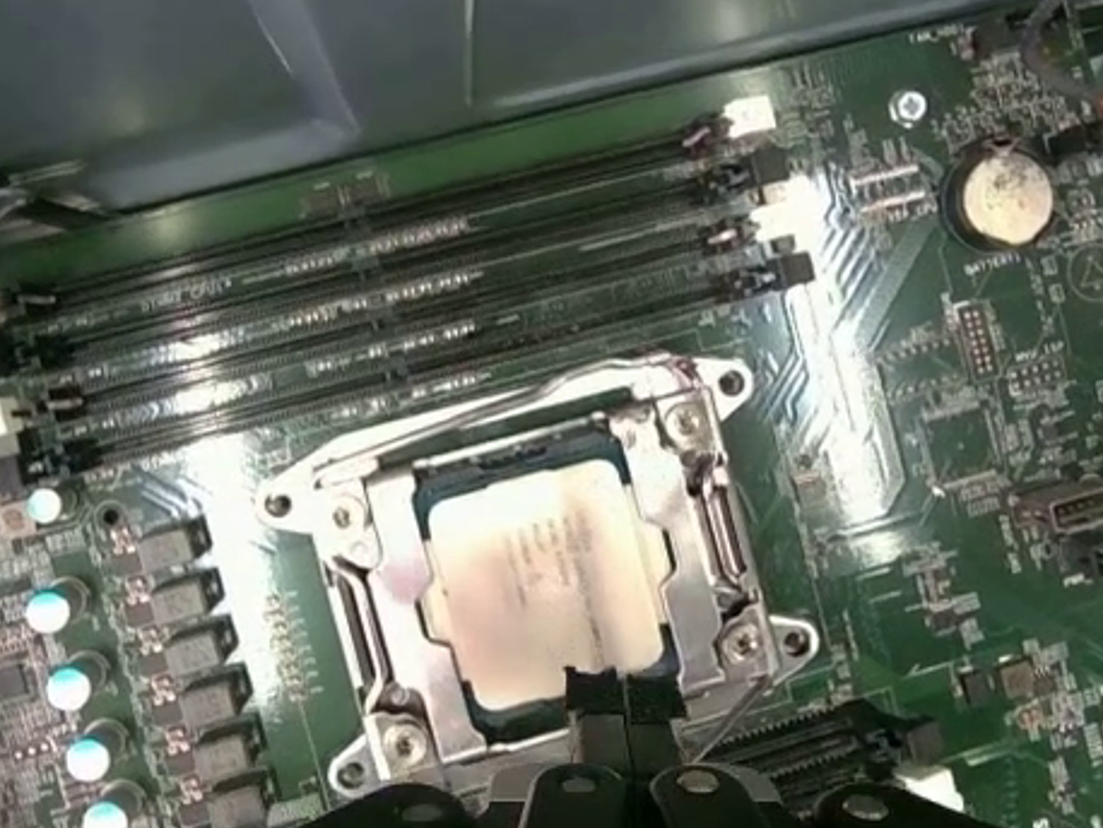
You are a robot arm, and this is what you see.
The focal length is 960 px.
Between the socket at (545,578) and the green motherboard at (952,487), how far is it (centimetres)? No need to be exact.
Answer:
9 cm
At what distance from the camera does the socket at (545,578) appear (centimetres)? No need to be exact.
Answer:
19 cm
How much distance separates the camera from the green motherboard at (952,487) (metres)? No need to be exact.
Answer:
0.21 m
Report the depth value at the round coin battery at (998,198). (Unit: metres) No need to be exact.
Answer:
0.20 m
